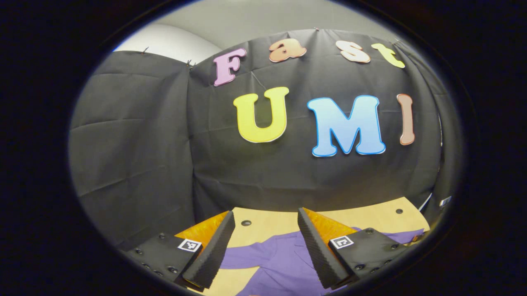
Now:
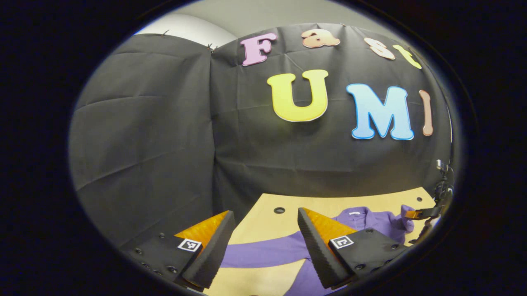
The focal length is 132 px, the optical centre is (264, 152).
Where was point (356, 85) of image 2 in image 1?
[318, 99]
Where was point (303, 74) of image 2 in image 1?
[265, 93]
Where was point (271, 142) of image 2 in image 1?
[238, 161]
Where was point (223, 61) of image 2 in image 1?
[198, 80]
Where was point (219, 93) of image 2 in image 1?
[194, 114]
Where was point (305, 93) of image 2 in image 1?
[266, 114]
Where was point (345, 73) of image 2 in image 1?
[308, 87]
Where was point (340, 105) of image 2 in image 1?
[301, 123]
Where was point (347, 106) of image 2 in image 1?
[309, 123]
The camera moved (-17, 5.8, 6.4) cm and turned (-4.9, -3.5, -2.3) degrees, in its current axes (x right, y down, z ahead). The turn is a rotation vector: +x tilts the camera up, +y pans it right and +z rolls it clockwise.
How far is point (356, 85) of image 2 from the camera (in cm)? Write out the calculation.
Same point in image 1: (318, 99)
Lens distortion: too large to triangulate
Depth ≈ 53.2 cm
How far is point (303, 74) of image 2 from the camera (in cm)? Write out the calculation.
Same point in image 1: (265, 93)
Lens distortion: too large to triangulate
Depth ≈ 68.2 cm
